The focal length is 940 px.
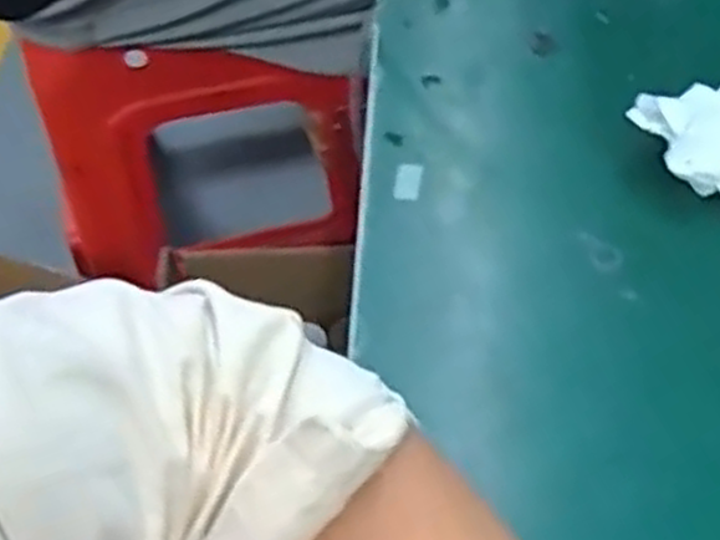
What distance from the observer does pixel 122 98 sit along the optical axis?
919 millimetres

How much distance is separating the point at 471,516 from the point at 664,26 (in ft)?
1.04

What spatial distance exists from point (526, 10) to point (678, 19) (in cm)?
8.6

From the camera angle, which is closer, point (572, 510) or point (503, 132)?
point (572, 510)

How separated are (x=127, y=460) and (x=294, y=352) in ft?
0.22

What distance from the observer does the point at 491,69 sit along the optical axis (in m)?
0.48

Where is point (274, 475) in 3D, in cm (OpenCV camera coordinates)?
(-2.3, 5.7, 27.3)

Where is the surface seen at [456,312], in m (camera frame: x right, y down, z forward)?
(0.043, 0.018, 0.409)

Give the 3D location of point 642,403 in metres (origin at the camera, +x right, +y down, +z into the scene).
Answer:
(0.120, 0.056, 0.390)

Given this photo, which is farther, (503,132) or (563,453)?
(503,132)

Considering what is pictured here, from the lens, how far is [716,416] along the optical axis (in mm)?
386

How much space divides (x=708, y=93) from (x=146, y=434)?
0.31 m

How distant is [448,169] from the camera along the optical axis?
0.45 m

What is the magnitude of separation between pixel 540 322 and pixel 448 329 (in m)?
0.04

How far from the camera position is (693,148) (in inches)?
16.37

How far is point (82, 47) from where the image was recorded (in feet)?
2.77

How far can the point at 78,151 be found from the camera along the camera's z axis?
0.98m

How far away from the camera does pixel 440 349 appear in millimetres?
401

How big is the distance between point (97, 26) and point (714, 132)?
21.85 inches

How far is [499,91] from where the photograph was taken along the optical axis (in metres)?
0.48
